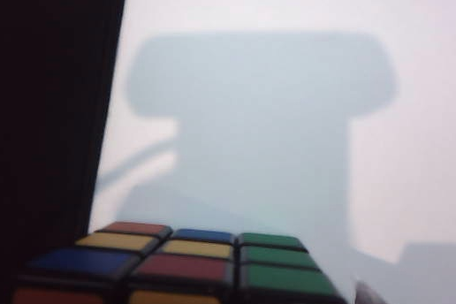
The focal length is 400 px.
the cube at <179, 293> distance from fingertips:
2 cm
